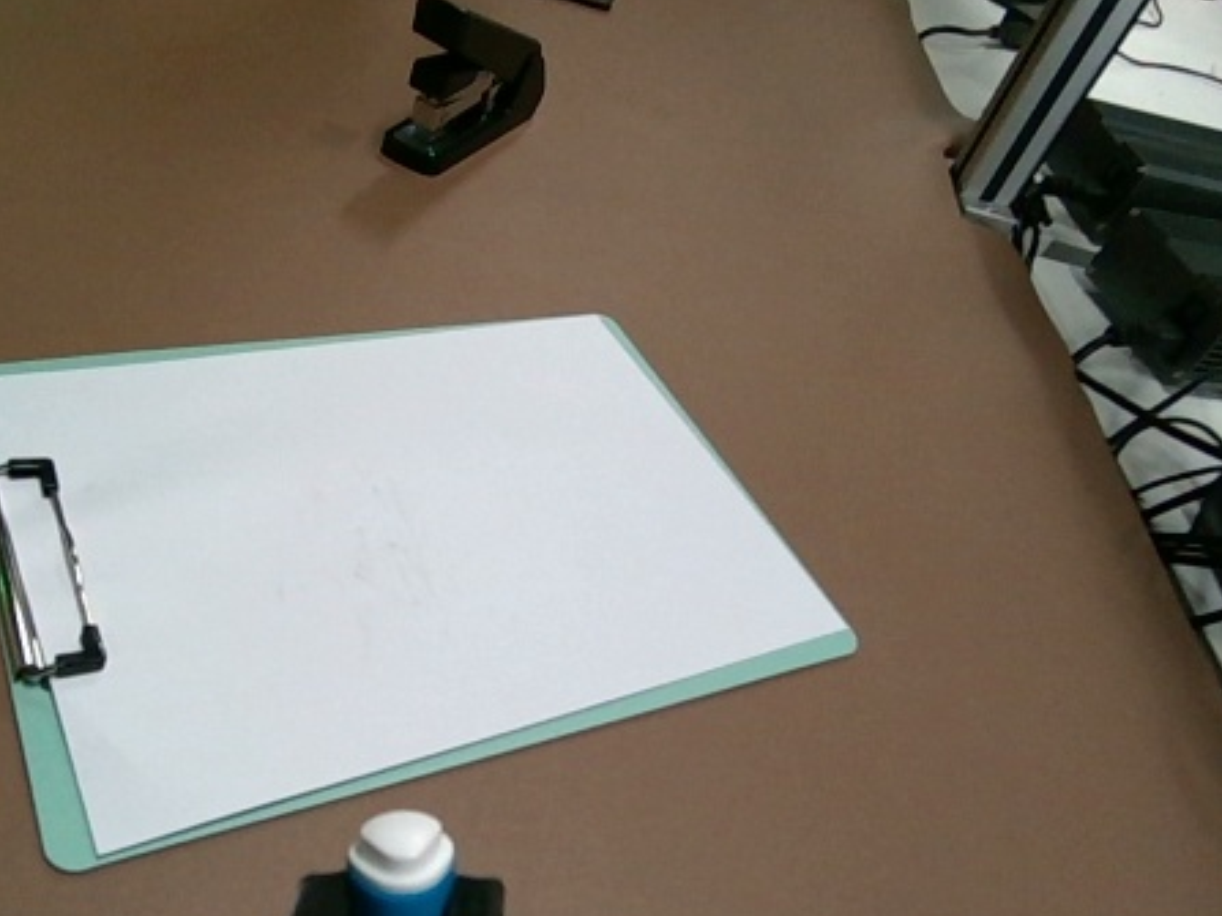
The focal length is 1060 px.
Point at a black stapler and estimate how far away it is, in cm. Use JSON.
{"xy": [479, 91], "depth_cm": 62.8}
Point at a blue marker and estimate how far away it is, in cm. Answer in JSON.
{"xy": [400, 859], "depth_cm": 14.9}
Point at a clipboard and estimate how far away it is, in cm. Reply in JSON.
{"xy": [400, 556], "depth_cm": 40.1}
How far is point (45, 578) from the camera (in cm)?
35.2
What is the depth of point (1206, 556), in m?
0.514
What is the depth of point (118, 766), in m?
0.316
